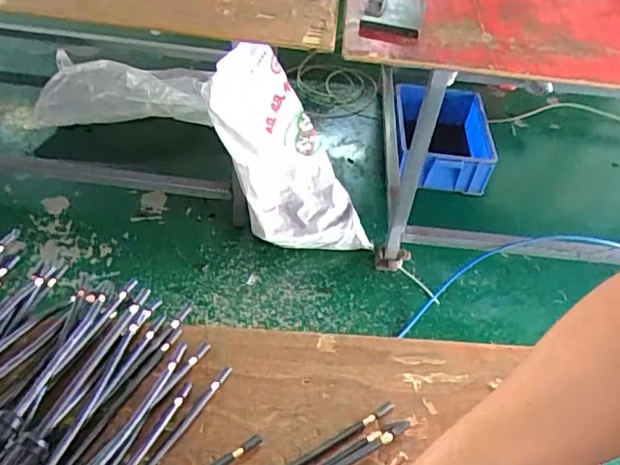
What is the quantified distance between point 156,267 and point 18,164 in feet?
1.73

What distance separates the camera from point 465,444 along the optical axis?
0.38 metres

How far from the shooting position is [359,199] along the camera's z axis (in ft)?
6.56

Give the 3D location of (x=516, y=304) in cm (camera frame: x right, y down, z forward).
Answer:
(64.3, 22.3, 177.7)

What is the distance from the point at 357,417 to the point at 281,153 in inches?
43.30

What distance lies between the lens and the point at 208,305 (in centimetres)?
165.9

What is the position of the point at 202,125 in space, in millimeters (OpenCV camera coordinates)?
(-382, -380, 2031)

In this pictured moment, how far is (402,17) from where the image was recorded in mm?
1407

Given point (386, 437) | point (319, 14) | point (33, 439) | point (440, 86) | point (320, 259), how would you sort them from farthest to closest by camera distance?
point (320, 259) → point (440, 86) → point (319, 14) → point (386, 437) → point (33, 439)

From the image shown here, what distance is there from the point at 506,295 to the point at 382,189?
0.60m

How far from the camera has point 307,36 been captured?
1270 mm

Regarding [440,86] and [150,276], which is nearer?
[440,86]

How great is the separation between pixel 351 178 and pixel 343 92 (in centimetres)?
53.0

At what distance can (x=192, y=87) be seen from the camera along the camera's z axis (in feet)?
6.90

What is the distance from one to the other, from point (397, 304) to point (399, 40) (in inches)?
31.31

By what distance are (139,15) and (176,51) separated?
0.87 metres

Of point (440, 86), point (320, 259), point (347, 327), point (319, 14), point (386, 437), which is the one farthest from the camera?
point (320, 259)

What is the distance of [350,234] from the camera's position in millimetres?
1845

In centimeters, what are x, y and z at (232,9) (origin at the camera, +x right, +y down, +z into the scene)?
(-17.0, -48.6, 124.7)

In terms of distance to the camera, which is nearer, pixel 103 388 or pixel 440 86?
pixel 103 388

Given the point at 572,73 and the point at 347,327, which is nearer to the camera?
the point at 572,73

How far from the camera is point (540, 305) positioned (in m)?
1.78

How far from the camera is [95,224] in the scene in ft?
5.70
